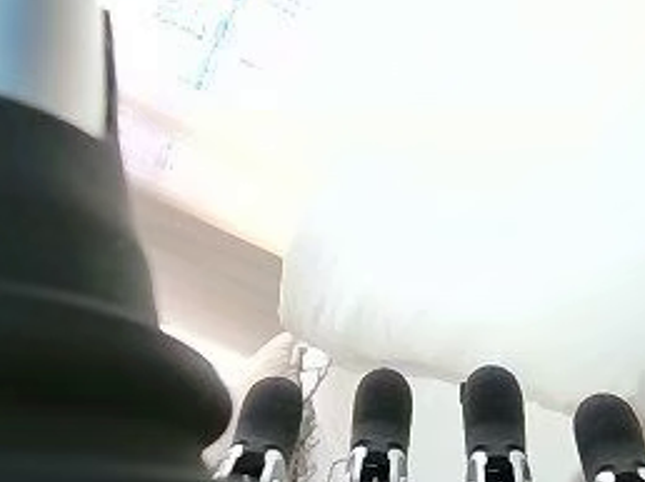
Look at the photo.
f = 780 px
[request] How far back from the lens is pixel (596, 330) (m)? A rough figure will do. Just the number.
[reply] 0.66
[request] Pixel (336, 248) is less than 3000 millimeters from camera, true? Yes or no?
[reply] Yes
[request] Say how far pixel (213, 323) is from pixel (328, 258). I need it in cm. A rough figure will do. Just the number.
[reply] 167
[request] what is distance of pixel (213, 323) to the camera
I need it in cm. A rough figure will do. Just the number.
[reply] 312
